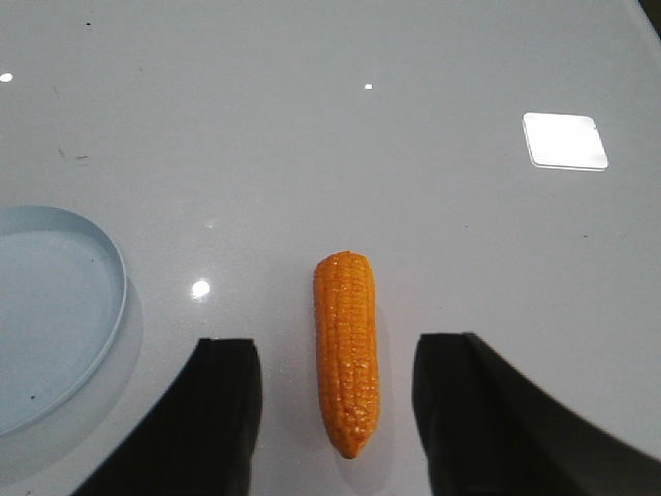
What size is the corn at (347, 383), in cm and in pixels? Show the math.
Real size ≈ 13.4 cm
Edges: (342, 252), (351, 458)
Size in pixels = √((351 − 342)² + (458 − 252)²) = 206 px
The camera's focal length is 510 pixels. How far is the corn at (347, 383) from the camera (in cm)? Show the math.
Distance = focal length × real size / size in pixels = 510 × 13.4 / 206 = 33.2 cm
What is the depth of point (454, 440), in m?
0.09
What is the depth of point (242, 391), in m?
0.10
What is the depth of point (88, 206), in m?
0.44
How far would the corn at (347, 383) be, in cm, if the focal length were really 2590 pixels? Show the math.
Distance = focal length × real size / size in pixels = 2590 × 13.4 / 206 = 168.5 cm
